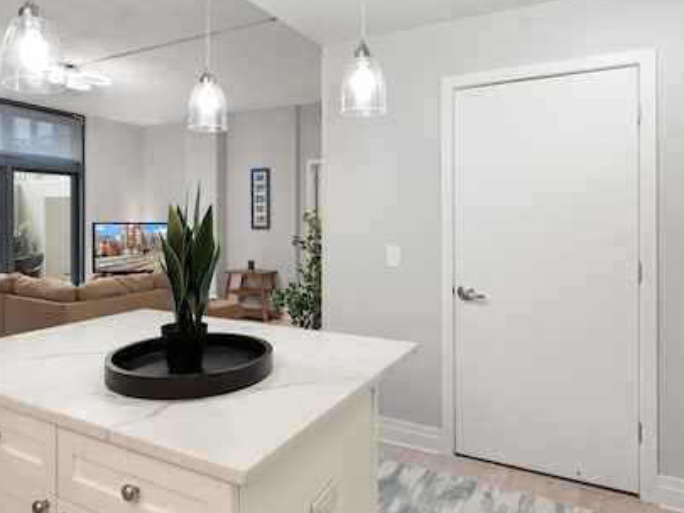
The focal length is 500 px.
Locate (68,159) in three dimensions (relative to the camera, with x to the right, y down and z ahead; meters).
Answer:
(-3.43, -1.22, 6.01)

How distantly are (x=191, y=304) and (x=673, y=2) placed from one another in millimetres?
2357

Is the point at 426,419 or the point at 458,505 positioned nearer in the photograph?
the point at 458,505

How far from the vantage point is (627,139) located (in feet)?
7.43

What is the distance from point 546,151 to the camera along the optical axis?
2.41 m

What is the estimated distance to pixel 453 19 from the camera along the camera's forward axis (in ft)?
8.36

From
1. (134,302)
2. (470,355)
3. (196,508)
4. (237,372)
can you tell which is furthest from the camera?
(134,302)

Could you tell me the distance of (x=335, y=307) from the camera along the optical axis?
300 cm

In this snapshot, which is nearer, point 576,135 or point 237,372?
point 237,372

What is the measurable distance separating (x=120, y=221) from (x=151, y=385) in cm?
633

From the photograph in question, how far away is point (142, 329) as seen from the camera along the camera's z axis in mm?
1759

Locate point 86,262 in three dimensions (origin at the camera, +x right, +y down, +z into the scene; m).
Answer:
(-3.30, 0.06, 6.34)

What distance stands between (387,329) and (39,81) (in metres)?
2.07

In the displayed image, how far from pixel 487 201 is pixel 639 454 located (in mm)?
1298

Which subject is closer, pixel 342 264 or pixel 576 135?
pixel 576 135

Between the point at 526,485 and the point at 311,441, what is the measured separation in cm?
177

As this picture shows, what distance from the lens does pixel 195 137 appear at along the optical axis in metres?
6.41

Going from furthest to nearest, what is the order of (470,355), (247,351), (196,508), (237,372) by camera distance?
(470,355) > (247,351) > (237,372) > (196,508)

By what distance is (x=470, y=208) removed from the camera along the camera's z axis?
2.60 metres

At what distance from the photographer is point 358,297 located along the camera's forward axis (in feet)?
9.60

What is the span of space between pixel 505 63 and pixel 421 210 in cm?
85

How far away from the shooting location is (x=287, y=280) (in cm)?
618

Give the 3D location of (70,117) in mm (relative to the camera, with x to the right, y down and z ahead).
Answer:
(-3396, -1742, 5953)
